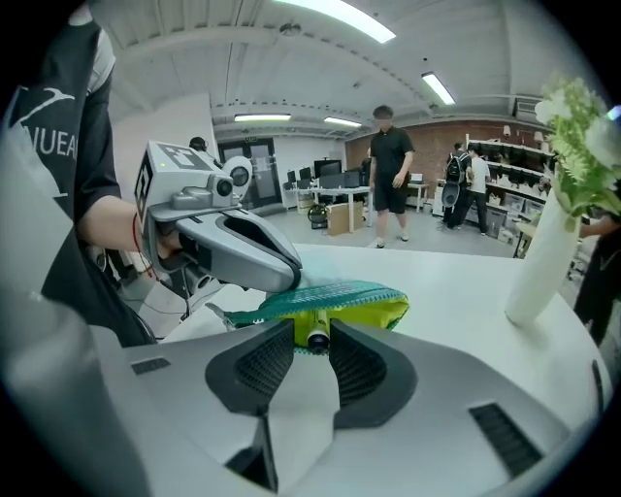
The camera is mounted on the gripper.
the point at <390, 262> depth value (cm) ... 31.0
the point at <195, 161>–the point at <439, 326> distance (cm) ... 36.6
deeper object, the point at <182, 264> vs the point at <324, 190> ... point at <324, 190>
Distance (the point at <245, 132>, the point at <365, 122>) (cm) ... 371.1
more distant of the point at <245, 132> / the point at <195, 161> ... point at <245, 132>
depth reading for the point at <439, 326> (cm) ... 15.3
